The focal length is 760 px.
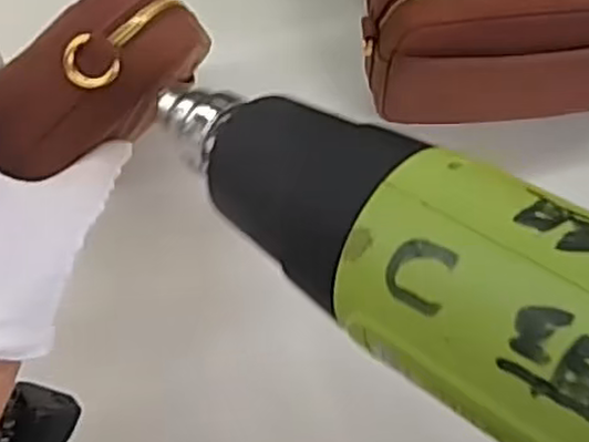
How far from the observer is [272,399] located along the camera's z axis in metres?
0.453

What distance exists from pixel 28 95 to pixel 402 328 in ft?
0.712

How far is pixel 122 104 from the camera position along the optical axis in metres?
0.357

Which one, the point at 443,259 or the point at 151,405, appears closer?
the point at 443,259

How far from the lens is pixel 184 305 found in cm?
46.1

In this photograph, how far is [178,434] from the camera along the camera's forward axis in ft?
1.502

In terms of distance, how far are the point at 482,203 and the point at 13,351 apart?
0.747ft

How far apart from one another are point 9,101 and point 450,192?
22.1 centimetres

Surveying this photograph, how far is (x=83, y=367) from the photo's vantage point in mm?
456

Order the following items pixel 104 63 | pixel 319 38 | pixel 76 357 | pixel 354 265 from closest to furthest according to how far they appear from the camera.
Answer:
1. pixel 354 265
2. pixel 104 63
3. pixel 76 357
4. pixel 319 38

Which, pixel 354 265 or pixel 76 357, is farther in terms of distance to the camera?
pixel 76 357

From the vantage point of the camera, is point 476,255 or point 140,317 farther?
point 140,317

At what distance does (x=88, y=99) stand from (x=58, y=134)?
0.070 feet

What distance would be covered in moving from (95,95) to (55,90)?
0.017 m

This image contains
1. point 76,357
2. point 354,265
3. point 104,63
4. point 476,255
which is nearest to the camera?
point 476,255

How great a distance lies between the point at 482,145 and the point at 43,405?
14.53 inches

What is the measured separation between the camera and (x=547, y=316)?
0.194 m

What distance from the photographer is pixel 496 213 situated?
21.4cm

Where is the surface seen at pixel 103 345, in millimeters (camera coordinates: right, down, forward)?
(-110, 71, 459)

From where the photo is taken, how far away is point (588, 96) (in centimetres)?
51.2

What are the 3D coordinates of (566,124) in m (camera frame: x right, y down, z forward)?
(0.208, -0.074, 0.561)

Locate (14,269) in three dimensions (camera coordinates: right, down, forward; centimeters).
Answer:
(-12.1, 2.0, 34.4)

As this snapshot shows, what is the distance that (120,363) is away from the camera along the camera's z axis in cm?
46.0
